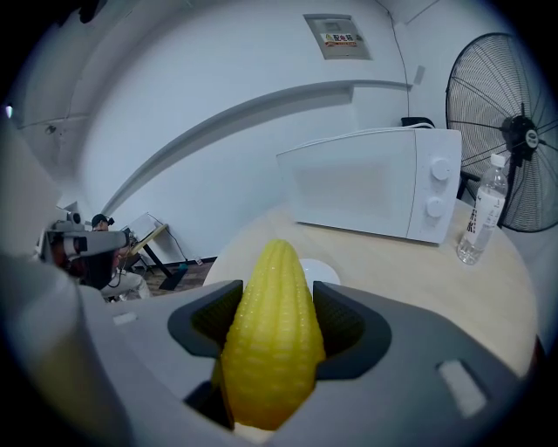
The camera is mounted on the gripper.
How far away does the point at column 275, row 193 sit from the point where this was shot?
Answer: 1.23 meters
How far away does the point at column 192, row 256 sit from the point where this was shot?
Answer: 1.69 meters
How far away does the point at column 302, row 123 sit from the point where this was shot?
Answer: 0.95 meters
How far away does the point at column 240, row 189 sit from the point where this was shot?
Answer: 1.23 meters
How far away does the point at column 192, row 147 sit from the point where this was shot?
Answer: 1.05 meters
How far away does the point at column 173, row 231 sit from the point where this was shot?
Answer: 1.52 meters
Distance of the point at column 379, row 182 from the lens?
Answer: 0.24 meters
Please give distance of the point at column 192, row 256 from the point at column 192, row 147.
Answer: 1.46 meters
